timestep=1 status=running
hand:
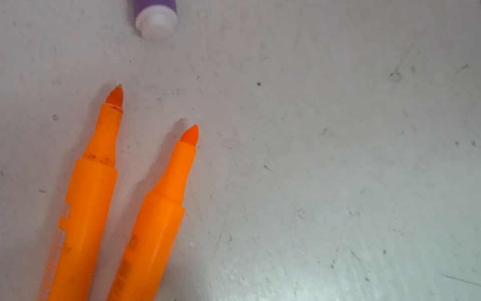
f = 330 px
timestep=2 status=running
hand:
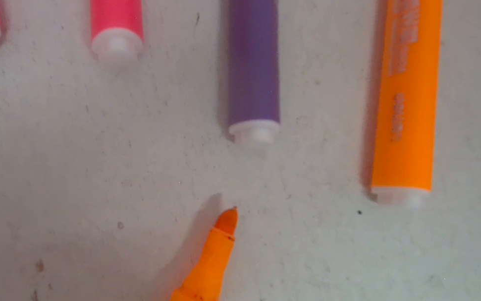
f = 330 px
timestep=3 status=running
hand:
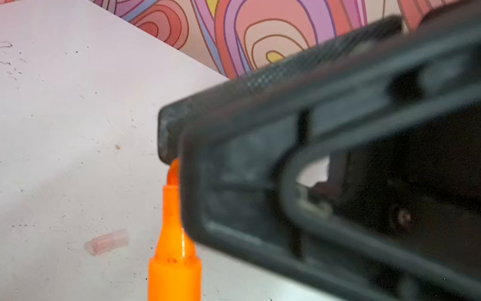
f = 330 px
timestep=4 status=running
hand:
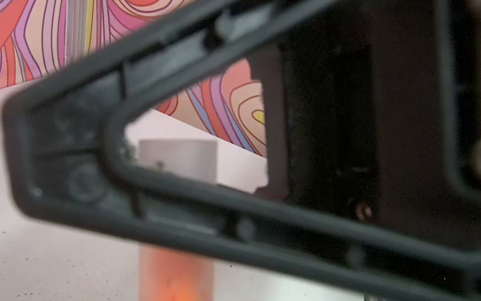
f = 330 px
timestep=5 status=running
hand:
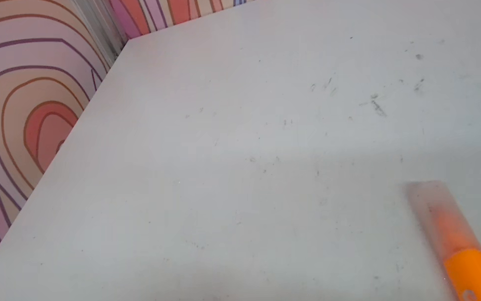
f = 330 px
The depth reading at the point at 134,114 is 33.9 cm.
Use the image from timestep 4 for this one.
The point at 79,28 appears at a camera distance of 78.3 cm.
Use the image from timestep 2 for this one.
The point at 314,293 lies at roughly 11.2 cm from the camera.
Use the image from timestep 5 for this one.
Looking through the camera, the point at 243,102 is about 29.7 cm away.
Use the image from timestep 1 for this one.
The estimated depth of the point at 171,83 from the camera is 12.5 cm.
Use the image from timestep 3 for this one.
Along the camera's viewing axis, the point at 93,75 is 50.8 cm out.
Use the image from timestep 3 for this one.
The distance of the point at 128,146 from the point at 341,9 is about 42.7 cm.
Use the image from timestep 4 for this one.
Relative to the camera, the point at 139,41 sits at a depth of 4.1 cm.
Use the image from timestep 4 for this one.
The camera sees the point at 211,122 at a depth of 77.0 cm.
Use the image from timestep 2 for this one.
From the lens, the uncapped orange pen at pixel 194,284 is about 9.1 cm away.
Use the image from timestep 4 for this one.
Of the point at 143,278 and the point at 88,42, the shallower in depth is the point at 143,278.
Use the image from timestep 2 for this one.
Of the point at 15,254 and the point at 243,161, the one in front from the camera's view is the point at 15,254.
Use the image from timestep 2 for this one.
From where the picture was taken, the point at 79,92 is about 9.6 cm away.
